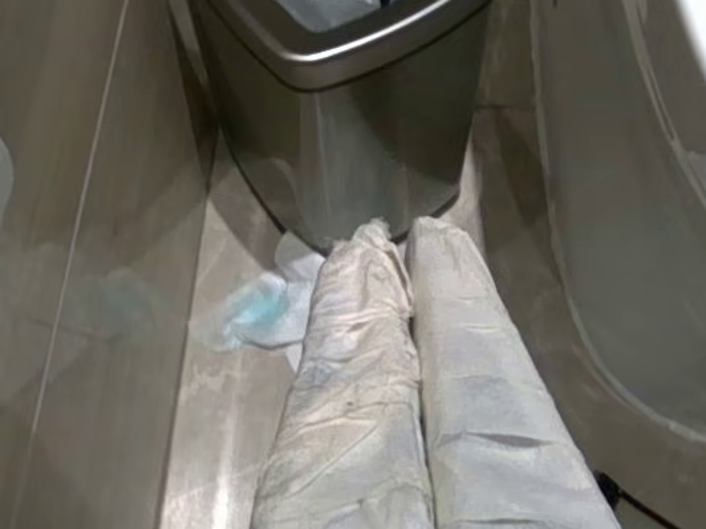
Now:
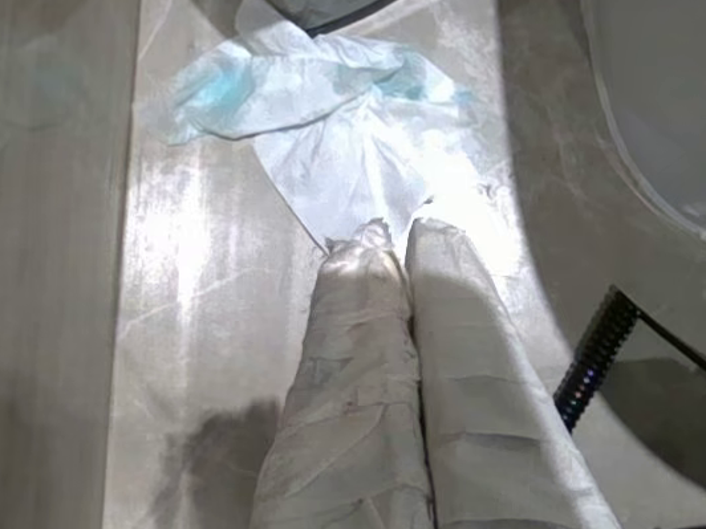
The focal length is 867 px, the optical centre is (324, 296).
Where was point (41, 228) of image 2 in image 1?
[117, 388]
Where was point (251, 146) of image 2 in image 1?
[284, 353]
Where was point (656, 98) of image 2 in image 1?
[612, 307]
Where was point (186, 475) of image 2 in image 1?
out of view
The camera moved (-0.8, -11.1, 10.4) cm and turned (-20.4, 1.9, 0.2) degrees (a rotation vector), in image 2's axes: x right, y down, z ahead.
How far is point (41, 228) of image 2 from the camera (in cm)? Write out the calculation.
In image 1: (117, 388)
Lens distortion: small
Corrected for the turn = (117, 388) rotated by (20.4, -1.9, -0.2) degrees = (80, 75)
Disparity in y = 75 - 228 = -153 px
Pixels from centre = 75 - 296 = -221 px
Depth = (focal length · move down - pixels from centre · move ahead) / disparity = (867 · (-11.1) - (-221) · 10.4) / (-153) = (-9623.7 - (-2298.4)) / (-153) = -7325.3 / (-153) = 47.9 cm
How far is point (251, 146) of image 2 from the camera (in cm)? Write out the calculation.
In image 1: (284, 353)
Lens distortion: small
Corrected for the turn = (284, 353) rotated by (20.4, -1.9, -0.2) degrees = (252, 37)
Disparity in y = 37 - 146 = -109 px
Pixels from centre = 37 - 296 = -259 px
Depth = (focal length · move down - pixels from centre · move ahead) / disparity = (867 · (-11.1) - (-259) · 10.4) / (-109) = (-9623.7 - (-2693.6)) / (-109) = -6930.1 / (-109) = 63.6 cm
